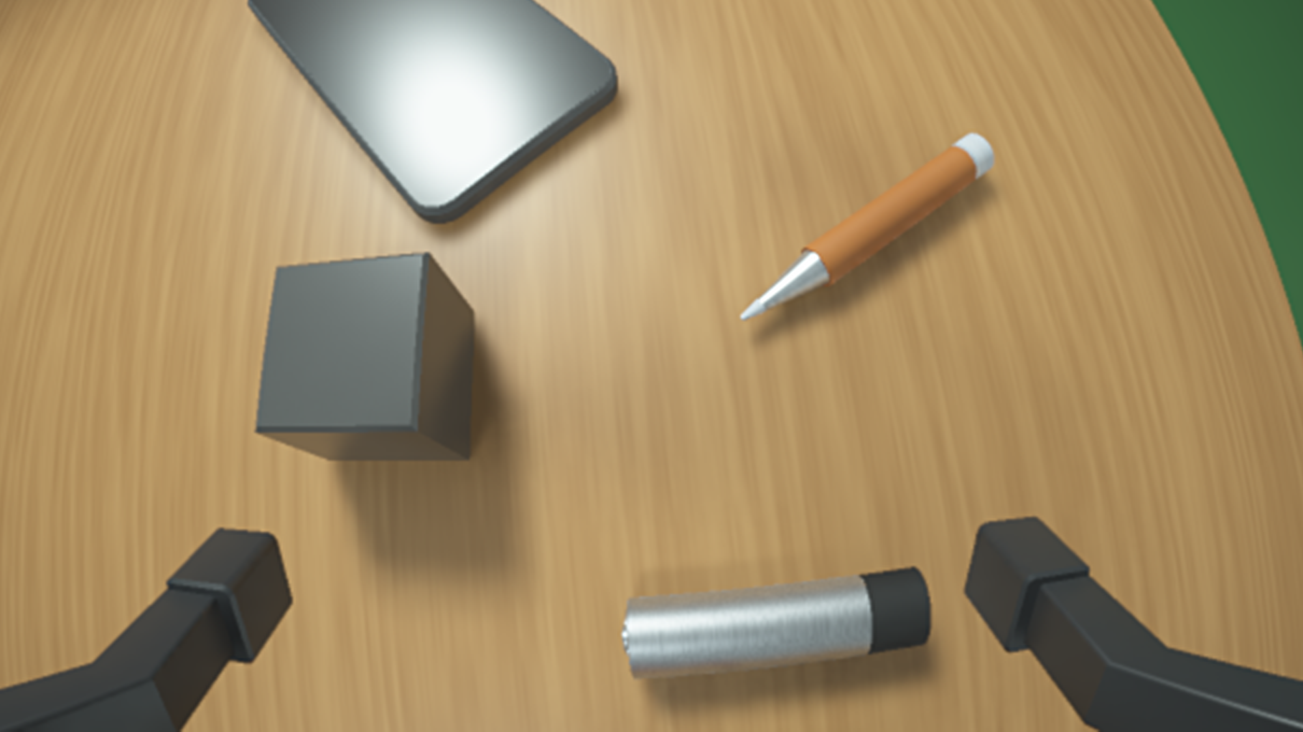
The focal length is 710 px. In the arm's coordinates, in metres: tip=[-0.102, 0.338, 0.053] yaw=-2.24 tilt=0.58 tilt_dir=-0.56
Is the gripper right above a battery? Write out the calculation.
Battery: pixel (776, 625)
Going straight down, the gripper lands at: (652, 576)
Gap right in the image ≈ 0.026 m
Gap up in the image ≈ -0.011 m
Image right, in the arm's axes = (cos(yaw), sin(yaw)) = (cos(-2.24), sin(-2.24)) = (-0.620, -0.784)
Image up, in the arm's axes = (-sin(yaw), cos(yaw)) = (0.784, -0.620)
Move = gap right × image right + gap up × image up = 0.026 × (-0.620, -0.784) + (-0.011) × (0.784, -0.620) = (-0.025, -0.014) m
Goal = tip + move = (-0.102, 0.338) + (-0.025, -0.014) = (-0.127, 0.324) m
Distance to move = √((-0.025)² + (-0.014)²) = 0.029 m
Lined up (within 0.02 m)? 0.029 ≥ 0.02, so no
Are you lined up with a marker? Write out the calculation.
Marker: pixel (879, 222)
Going straight down, the gripper lands at: (652, 576)
Gap right in the image ≈ 0.061 m
Gap up in the image ≈ 0.083 m
Image right, in the arm's axes = (cos(yaw), sin(yaw)) = (cos(-2.24), sin(-2.24)) = (-0.620, -0.784)
Image up, in the arm's axes = (-sin(yaw), cos(yaw)) = (0.784, -0.620)
Move = gap right × image right + gap up × image up = 0.061 × (-0.620, -0.784) + 0.083 × (0.784, -0.620) = (0.027, -0.099) m
Goal = tip + move = (-0.102, 0.338) + (0.027, -0.099) = (-0.075, 0.239) m
Distance to move = √(0.027² + (-0.099)²) = 0.103 m
Lined up (within 0.02 m)? 0.103 ≥ 0.02, so no
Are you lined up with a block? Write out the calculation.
Block: pixel (369, 360)
Going straight down, the gripper lands at: (652, 576)
Gap right in the image ≈ -0.055 m
Gap up in the image ≈ 0.042 m
Image right, in the arm's axes = (cos(yaw), sin(yaw)) = (cos(-2.24), sin(-2.24)) = (-0.620, -0.784)
Image up, in the arm's axes = (-sin(yaw), cos(yaw)) = (0.784, -0.620)
Move = gap right × image right + gap up × image up = -0.055 × (-0.620, -0.784) + 0.042 × (0.784, -0.620) = (0.067, 0.017) m
Goal = tip + move = (-0.102, 0.338) + (0.067, 0.017) = (-0.035, 0.355) m
Distance to move = √(0.067² + 0.017²) = 0.069 m
Lined up (within 0.02 m)? 0.069 ≥ 0.02, so no
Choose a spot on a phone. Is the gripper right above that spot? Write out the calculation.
Phone: pixel (433, 69)
Going straight down, the gripper lands at: (652, 576)
Gap right in the image ≈ -0.062 m
Gap up in the image ≈ 0.144 m
Image right, in the arm's axes = (cos(yaw), sin(yaw)) = (cos(-2.24), sin(-2.24)) = (-0.620, -0.784)
Image up, in the arm's axes = (-sin(yaw), cos(yaw)) = (0.784, -0.620)
Move = gap right × image right + gap up × image up = -0.062 × (-0.620, -0.784) + 0.144 × (0.784, -0.620) = (0.151, -0.041) m
Goal = tip + move = (-0.102, 0.338) + (0.151, -0.041) = (0.049, 0.297) m
Distance to move = √(0.151² + (-0.041)²) = 0.156 m
Lined up (within 0.02 m)? 0.156 ≥ 0.02, so no
